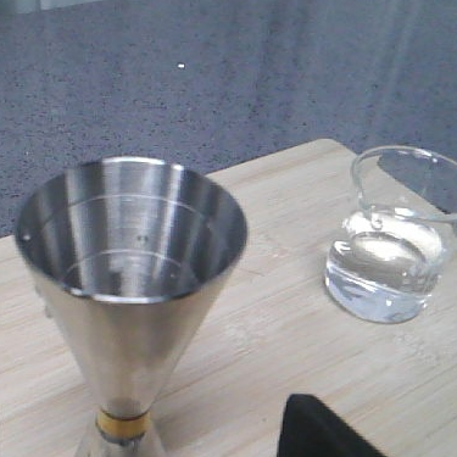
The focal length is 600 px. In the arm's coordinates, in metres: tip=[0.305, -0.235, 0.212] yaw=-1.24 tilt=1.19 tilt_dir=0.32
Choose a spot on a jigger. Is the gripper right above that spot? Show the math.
Jigger: pixel (127, 360)
Spot straight below the gripper: below the image
Gap right in the image ~ -0.004 m
Gap up in the image ~ 0.010 m
Image right, in the arm's axes = (cos(yaw), sin(yaw)) = (cos(-1.24), sin(-1.24)) = (0.325, -0.946)
Image up, in the arm's axes = (-sin(yaw), cos(yaw)) = (0.946, 0.325)
Move = gap right * image right + gap up * image up = -0.004 * (0.325, -0.946) + 0.010 * (0.946, 0.325) = (0.008, 0.007) m
Target = tip + move = (0.305, -0.235) + (0.008, 0.007) = (0.313, -0.228) m
Distance to move = sqrt(0.008**2 + 0.007**2) = 0.011 m
Lined up (within 0.02 m)? 0.011 < 0.02, so yes
